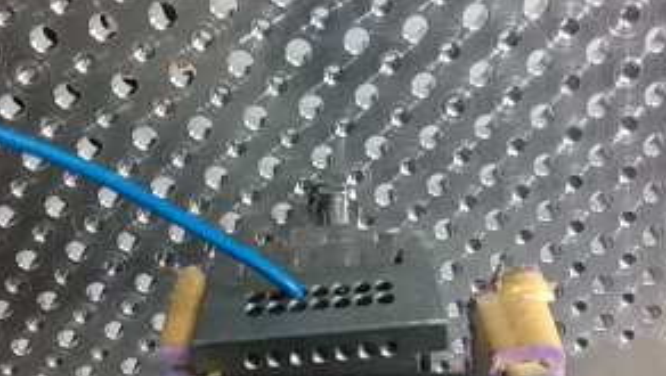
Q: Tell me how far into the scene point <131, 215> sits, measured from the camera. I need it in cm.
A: 25.4 centimetres
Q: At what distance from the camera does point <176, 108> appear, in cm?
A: 23.6 centimetres
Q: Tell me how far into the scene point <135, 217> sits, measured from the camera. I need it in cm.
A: 25.5 centimetres
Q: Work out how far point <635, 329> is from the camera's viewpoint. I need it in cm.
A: 28.4 centimetres
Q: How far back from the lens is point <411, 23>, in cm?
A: 22.3 centimetres
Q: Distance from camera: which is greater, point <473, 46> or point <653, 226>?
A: point <653, 226>
